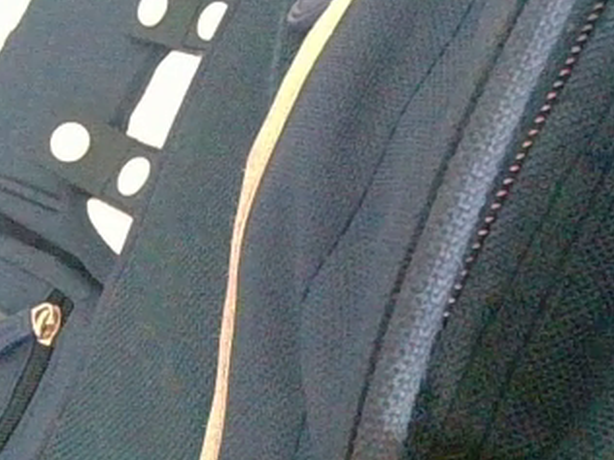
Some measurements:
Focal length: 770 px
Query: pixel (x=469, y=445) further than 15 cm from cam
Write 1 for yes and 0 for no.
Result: 0
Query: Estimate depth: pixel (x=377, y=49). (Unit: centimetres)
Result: 10.2 cm
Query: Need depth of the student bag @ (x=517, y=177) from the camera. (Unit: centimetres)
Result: 8.1 cm
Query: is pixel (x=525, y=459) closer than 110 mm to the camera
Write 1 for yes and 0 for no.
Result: 1
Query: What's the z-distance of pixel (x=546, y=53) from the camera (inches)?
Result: 3.0 in
